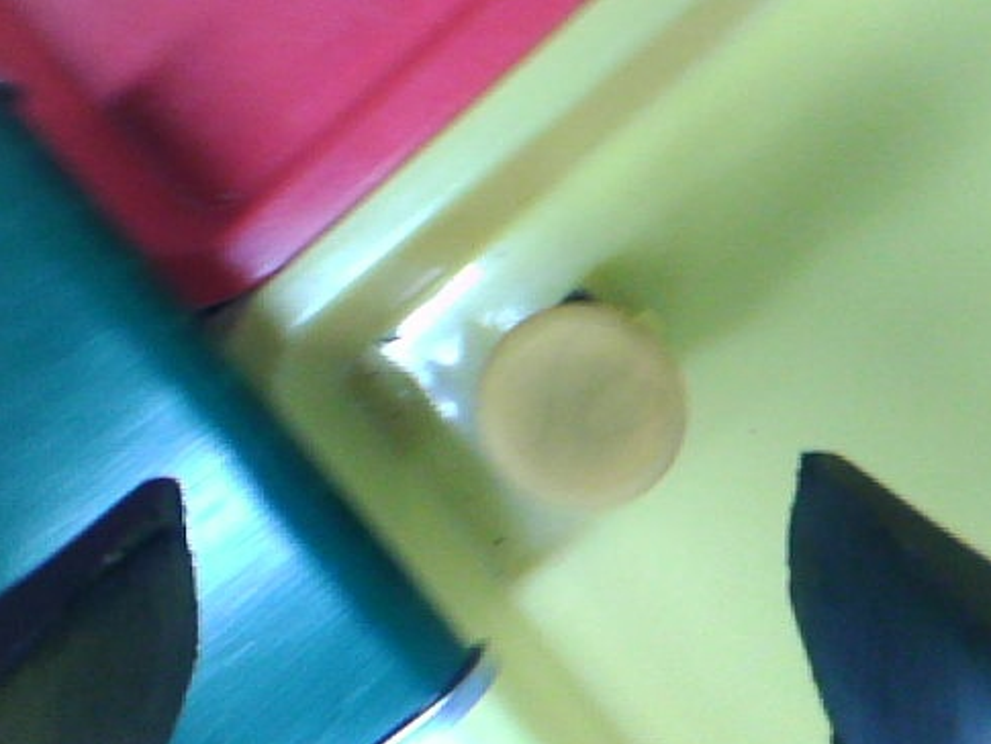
How far are the fingers' ends from the red tray at [248, 1]? Round it.
Around 19 cm, I'd say.
